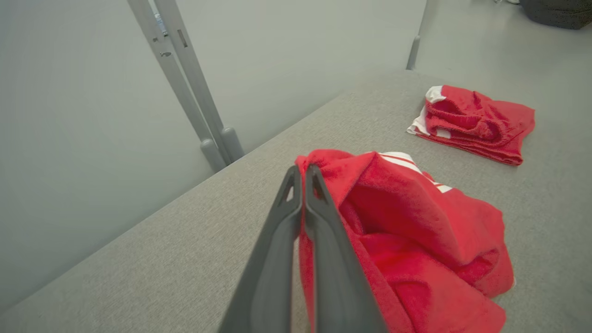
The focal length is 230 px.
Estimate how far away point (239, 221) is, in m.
0.292
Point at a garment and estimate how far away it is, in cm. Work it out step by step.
Position in the image: (482, 125)
Opposite edges: (424, 106), (523, 137)
Size in pixels = √((523 − 424)² + (137 − 106)²) = 104 px
True size ≈ 15.3 cm
Depth = focal length × true size ÷ size in pixels = 230 × 15.3 ÷ 104 = 33.8 cm
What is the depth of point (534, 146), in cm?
34.7
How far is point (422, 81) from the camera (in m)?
0.507
